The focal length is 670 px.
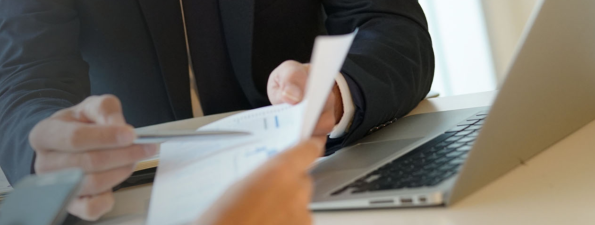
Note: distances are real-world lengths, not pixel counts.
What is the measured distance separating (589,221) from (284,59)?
2.70 feet

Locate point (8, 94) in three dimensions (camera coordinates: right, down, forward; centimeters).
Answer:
(-36, -2, 87)

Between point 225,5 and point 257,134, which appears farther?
point 225,5

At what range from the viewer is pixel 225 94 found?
1.15 m

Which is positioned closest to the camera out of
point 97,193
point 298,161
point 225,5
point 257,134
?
point 298,161

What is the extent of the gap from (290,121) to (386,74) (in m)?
0.40

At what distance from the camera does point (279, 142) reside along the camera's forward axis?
1.47 feet

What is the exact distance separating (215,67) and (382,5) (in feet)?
0.98

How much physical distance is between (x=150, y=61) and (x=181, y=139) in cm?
65

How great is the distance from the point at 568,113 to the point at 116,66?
2.59 ft

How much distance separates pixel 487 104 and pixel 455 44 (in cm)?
167

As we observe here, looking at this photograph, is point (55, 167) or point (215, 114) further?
point (215, 114)

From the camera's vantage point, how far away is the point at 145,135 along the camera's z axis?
0.53 m

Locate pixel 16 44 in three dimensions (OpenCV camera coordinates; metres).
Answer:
(-0.40, -0.10, 1.01)

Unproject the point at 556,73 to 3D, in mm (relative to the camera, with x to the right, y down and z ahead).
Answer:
(206, -31, 513)

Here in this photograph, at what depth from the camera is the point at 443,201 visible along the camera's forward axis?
48cm

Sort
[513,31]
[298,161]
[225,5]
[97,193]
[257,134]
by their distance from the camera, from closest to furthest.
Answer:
[298,161] → [257,134] → [97,193] → [225,5] → [513,31]

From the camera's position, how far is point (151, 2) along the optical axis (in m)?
1.11

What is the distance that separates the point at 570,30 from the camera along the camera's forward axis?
0.49 m

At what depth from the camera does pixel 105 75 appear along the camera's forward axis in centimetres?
116

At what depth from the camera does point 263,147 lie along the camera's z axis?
17.9 inches

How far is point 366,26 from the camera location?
41.4 inches

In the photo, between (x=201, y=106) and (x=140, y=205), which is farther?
(x=201, y=106)
